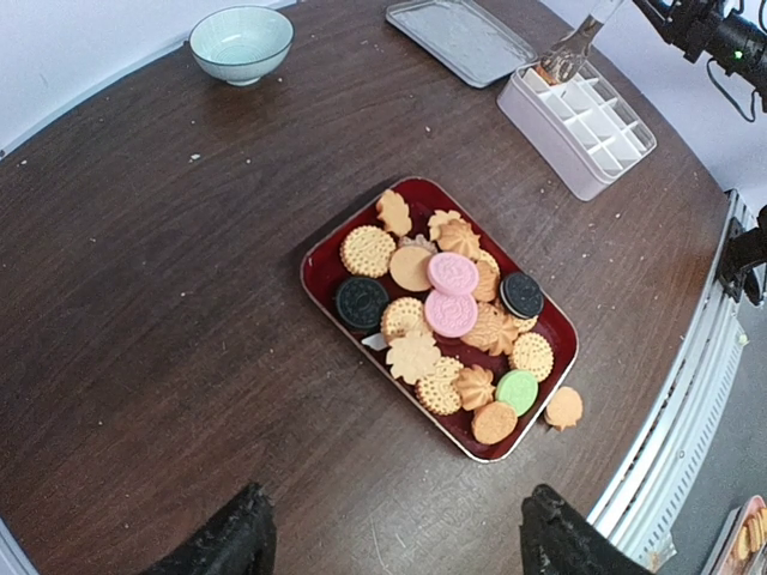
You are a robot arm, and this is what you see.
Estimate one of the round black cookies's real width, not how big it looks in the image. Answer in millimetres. 43 mm
